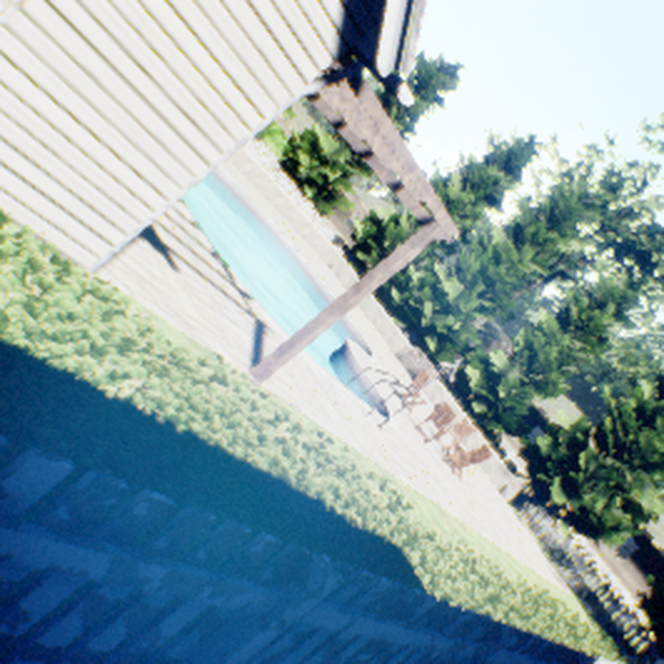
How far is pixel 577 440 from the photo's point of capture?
31.9 m

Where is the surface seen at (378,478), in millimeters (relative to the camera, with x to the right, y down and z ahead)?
(796, 2358, 12743)

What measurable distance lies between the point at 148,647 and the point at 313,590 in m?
0.62

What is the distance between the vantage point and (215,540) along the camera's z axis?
8.65 ft

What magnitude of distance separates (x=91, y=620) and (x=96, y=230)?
538 centimetres

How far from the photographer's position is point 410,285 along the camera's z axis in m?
37.6

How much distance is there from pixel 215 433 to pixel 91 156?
8.47 feet

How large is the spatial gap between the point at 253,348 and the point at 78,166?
490 cm

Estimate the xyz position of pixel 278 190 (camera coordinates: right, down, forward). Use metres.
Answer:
(-2.13, -6.02, 34.91)

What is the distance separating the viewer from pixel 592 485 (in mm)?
31687

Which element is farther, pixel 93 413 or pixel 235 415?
pixel 235 415

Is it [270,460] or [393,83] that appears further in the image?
[270,460]

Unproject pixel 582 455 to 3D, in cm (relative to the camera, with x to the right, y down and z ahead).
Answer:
(994, 489, 3041)

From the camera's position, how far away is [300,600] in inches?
120

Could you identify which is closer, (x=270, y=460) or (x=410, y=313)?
(x=270, y=460)

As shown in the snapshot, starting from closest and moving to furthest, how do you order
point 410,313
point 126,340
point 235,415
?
point 126,340
point 235,415
point 410,313

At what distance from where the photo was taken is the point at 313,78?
743 centimetres

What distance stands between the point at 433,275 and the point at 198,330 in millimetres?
30237

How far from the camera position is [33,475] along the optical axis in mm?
2013

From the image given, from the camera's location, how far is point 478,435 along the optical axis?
104 ft

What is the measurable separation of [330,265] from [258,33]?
106 ft

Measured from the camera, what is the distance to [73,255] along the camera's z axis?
7554 millimetres

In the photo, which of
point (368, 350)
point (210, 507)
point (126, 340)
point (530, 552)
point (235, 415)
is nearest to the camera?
point (210, 507)
